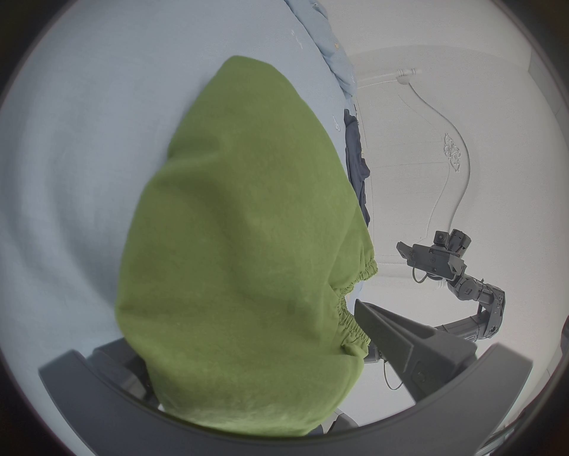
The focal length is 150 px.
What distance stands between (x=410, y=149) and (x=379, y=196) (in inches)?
13.38

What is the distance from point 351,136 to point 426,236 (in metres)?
0.630

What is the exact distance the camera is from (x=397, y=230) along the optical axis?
0.705 meters

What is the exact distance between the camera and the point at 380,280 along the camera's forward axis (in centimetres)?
73.7

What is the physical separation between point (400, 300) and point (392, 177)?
0.683 metres

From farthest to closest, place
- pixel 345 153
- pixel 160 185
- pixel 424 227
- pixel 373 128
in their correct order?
pixel 373 128 → pixel 424 227 → pixel 345 153 → pixel 160 185

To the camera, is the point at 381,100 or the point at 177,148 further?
the point at 381,100

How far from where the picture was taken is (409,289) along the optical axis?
643 mm

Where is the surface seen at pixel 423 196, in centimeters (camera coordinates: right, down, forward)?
(72.9, -16.5, 62.7)

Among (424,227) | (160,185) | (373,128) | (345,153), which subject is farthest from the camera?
(373,128)

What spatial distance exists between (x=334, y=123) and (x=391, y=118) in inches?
30.61

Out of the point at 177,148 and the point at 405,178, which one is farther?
the point at 405,178

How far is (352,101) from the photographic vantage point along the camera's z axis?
769 mm

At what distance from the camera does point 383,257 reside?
738 millimetres

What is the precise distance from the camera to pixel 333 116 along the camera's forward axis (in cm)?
33.9

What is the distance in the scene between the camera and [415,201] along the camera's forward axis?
652 millimetres

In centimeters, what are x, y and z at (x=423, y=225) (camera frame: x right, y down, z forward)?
(71.7, -1.4, 62.7)

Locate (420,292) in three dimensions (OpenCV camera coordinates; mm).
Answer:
(719, 338, 610)

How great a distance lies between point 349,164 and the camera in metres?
0.436

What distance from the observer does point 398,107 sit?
67.1 cm

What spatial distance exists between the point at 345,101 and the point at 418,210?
2.126 ft

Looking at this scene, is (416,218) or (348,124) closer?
(348,124)

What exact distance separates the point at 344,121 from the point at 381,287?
820 mm
